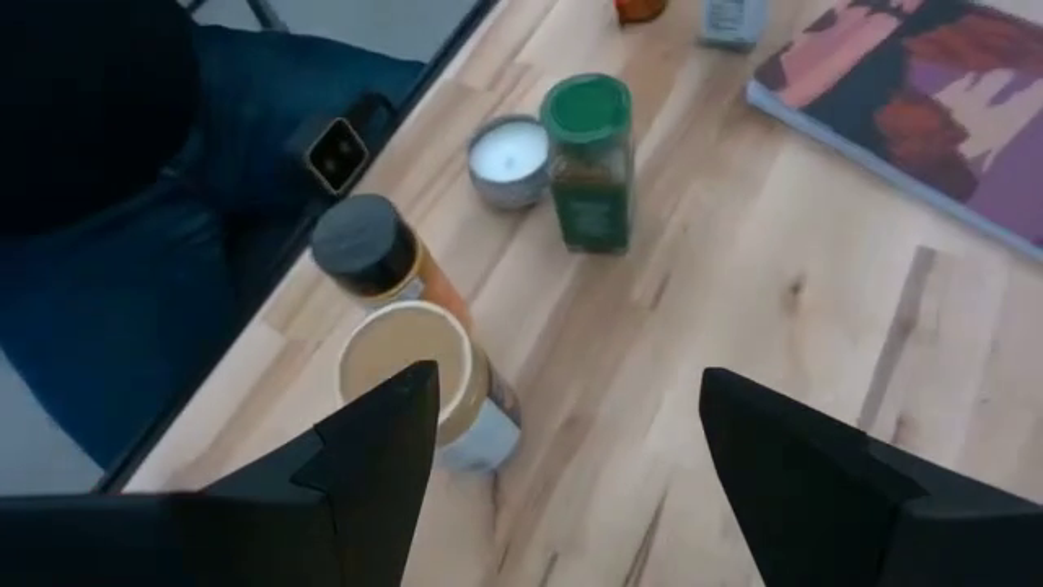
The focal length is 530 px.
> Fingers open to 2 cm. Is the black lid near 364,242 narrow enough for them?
no
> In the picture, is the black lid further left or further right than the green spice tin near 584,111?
left
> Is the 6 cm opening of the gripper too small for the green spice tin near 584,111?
no
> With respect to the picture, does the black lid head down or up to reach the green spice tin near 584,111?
up
